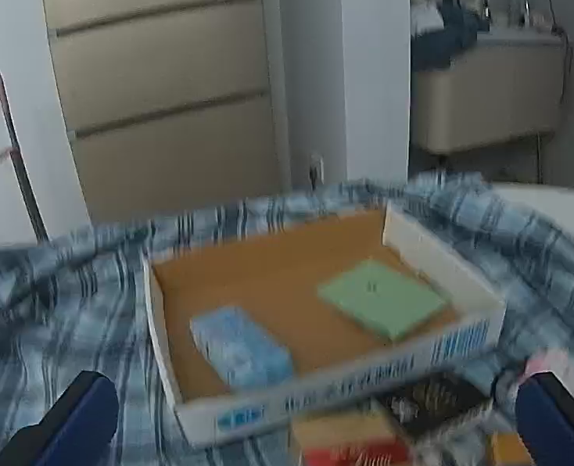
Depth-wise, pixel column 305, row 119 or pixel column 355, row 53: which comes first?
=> pixel column 355, row 53
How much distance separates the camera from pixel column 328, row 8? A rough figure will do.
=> about 1.3 m
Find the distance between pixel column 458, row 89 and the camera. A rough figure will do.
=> about 1.5 m
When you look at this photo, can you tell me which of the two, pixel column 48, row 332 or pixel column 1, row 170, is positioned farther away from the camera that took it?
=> pixel column 1, row 170
